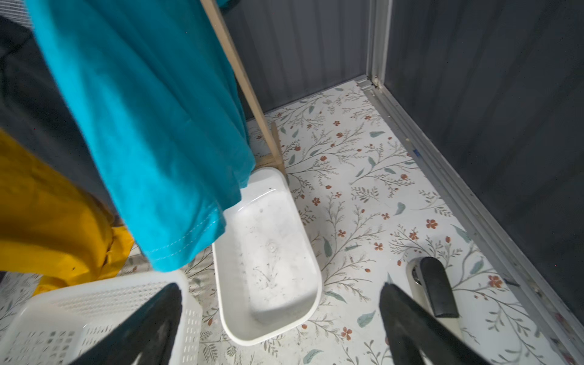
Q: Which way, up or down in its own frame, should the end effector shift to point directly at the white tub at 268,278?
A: Down
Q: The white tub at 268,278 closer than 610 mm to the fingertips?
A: Yes
